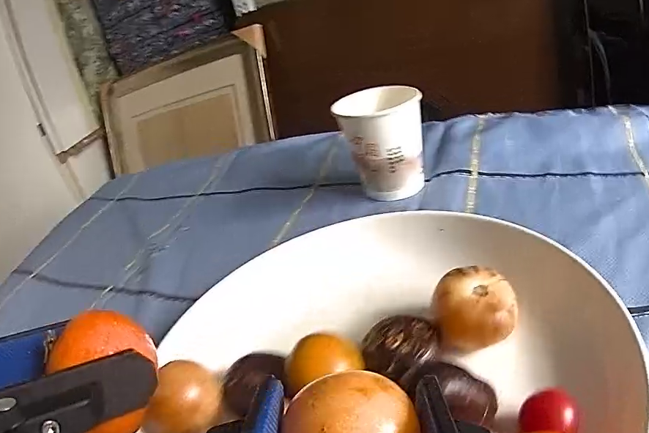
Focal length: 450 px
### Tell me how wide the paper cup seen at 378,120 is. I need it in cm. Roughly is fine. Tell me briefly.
The physical width of the paper cup seen at 378,120 comes out to 6 cm.

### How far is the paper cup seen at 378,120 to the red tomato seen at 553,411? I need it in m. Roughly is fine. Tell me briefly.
Straight-line distance, the paper cup seen at 378,120 to the red tomato seen at 553,411: 0.25 m.

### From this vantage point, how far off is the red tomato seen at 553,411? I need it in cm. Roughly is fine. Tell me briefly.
The red tomato seen at 553,411 sits 17 cm from the camera.

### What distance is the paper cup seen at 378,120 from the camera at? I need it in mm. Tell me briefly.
From the viewpoint of this photo, the paper cup seen at 378,120 is 331 mm away.

